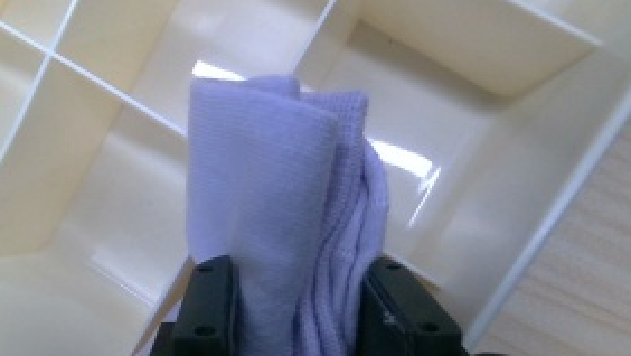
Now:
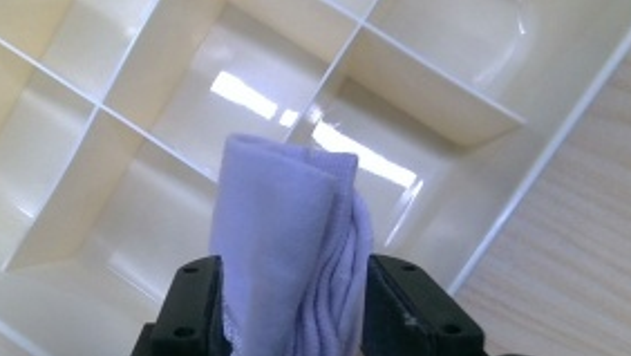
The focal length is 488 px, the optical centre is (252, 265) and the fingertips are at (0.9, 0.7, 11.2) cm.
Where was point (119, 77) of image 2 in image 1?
[75, 17]
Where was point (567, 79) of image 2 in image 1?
out of view
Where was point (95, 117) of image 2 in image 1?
[46, 69]
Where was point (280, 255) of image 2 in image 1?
[268, 231]
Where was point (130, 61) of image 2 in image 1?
out of view
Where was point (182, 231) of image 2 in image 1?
[171, 218]
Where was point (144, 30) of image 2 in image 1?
out of view
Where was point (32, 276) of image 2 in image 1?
out of view
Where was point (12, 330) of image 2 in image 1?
out of view
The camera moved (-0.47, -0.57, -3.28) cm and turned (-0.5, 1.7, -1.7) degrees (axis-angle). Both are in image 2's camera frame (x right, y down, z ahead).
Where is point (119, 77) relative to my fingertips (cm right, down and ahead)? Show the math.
In image 1: (75, 17)
Lens distortion: small
Corrected for the turn = (75, 17) rotated by (0.5, -1.7, 1.7) degrees = (65, 3)
Parallax in y = 3 - 77 = -74 px
Pixels from centre = 3 - 265 = -262 px
Depth = (focal length * move down - pixels from centre * move ahead) / parallax = (488 * (-0.57) - (-262) * (-3.28)) / (-74) = (-278.16 - 859.36) / (-74) = -1137.52 / (-74) = 15.4 cm
Right of the camera = (x - centre x) * depth / focal length = (119 - 252) * 15.4 / 488 = -4.2 cm
Down from the camera = (y - centre y) * depth / focal length = (77 - 265) * 15.4 / 488 = -5.9 cm
Offset = (right, down, depth) - fingertips = (-4.2, -5.9, 15.4) - (0.9, 0.7, 11.2) = (-5.1, -6.6, 4.2) cm
Would the fingertips close on that exact spot? no
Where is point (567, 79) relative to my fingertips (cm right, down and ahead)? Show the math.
In image 1: out of view, so can't triangulate
Depth: about 13.3 cm
Right of the camera = (x - centre x) * depth / focal length = (567 - 252) * 13.3 / 488 = 8.6 cm
Down from the camera = (y - centre y) * depth / focal length = (79 - 265) * 13.3 / 488 = -5.1 cm
Offset = (right, down, depth) - fingertips = (8.6, -5.1, 13.3) - (0.9, 0.7, 11.2) = (7.7, -5.8, 2.1) cm
Would the fingertips close on that exact spot? no
